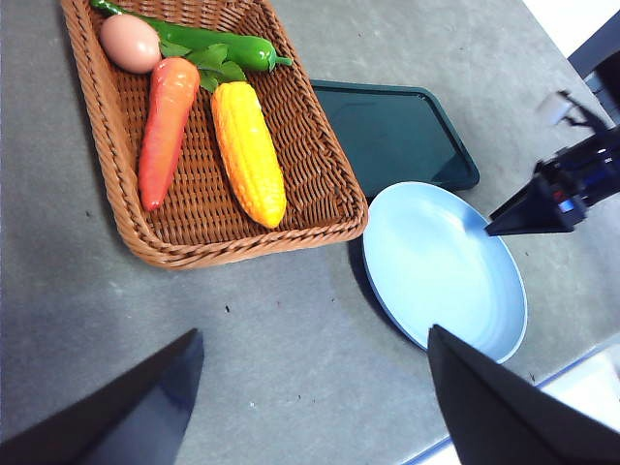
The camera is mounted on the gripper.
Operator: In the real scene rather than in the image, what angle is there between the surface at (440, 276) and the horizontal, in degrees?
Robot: 1
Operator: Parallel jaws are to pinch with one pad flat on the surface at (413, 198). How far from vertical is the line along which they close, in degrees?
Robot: 49
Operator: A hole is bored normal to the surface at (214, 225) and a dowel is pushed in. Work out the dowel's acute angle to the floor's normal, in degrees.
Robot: 2
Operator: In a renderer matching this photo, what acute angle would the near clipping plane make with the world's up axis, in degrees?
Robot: 50
